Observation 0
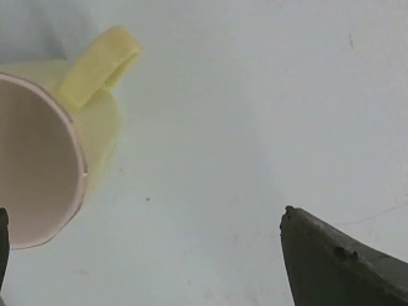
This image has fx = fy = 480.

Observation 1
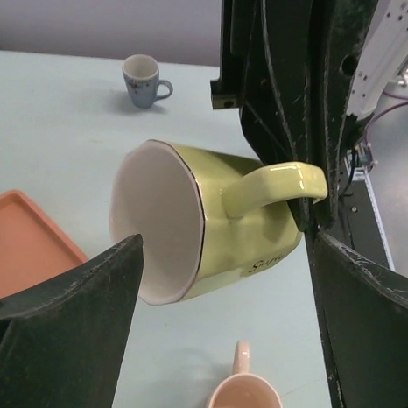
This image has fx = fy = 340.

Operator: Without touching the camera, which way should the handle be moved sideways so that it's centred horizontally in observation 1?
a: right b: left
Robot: b: left
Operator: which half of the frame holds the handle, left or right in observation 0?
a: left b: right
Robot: a: left
